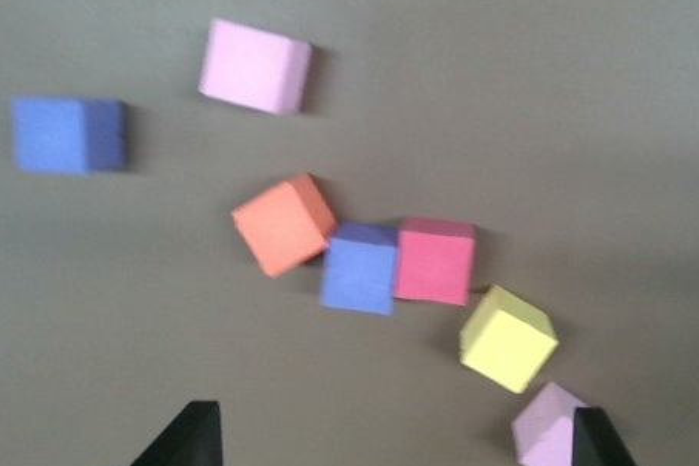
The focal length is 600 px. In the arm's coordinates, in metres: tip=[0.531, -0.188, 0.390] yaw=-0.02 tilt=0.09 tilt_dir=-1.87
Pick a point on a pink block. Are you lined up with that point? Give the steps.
Pink block: at (253, 67)
Where the gripper would land: (435, 203)
Gap right in the picture ≈ -0.139 m
Gap up in the picture ≈ 0.122 m
Picture right, in the arm's axes = (cos(yaw), sin(yaw)) = (cos(-0.02), sin(-0.02)) = (1.000, -0.020)
Picture up, in the arm's axes = (-sin(yaw), cos(yaw)) = (0.020, 1.000)
Move = gap right × picture right + gap up × picture up = -0.139 × (1.000, -0.020) + 0.122 × (0.020, 1.000) = (-0.137, 0.125) m
Goal = tip + move = (0.531, -0.188) + (-0.137, 0.125) = (0.394, -0.063) m
Length of the move = √((-0.137)² + 0.125²) = 0.185 m
Lined up (within 0.02 m)? 0.185 ≥ 0.02, so no
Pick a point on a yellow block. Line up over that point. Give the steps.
Yellow block: at (508, 337)
Where the gripper would land: (435, 203)
Gap right in the picture ≈ 0.062 m
Gap up in the picture ≈ -0.107 m
Picture right, in the arm's axes = (cos(yaw), sin(yaw)) = (cos(-0.02), sin(-0.02)) = (1.000, -0.020)
Picture up, in the arm's axes = (-sin(yaw), cos(yaw)) = (0.020, 1.000)
Move = gap right × picture right + gap up × picture up = 0.062 × (1.000, -0.020) + (-0.107) × (0.020, 1.000) = (0.060, -0.108) m
Goal = tip + move = (0.531, -0.188) + (0.060, -0.108) = (0.591, -0.296) m
Length of the move = √(0.060² + (-0.108)²) = 0.124 m
Lined up already (within 0.02 m)? 0.124 ≥ 0.02, so no
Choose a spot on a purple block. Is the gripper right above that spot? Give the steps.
Purple block: at (545, 425)
Where the gripper would land: (435, 203)
Gap right in the picture ≈ 0.097 m
Gap up in the picture ≈ -0.198 m
Picture right, in the arm's axes = (cos(yaw), sin(yaw)) = (cos(-0.02), sin(-0.02)) = (1.000, -0.020)
Picture up, in the arm's axes = (-sin(yaw), cos(yaw)) = (0.020, 1.000)
Move = gap right × picture right + gap up × picture up = 0.097 × (1.000, -0.020) + (-0.198) × (0.020, 1.000) = (0.093, -0.200) m
Goal = tip + move = (0.531, -0.188) + (0.093, -0.200) = (0.624, -0.388) m
Length of the move = √(0.093² + (-0.200)²) = 0.221 m
Lined up (within 0.02 m)? 0.221 ≥ 0.02, so no
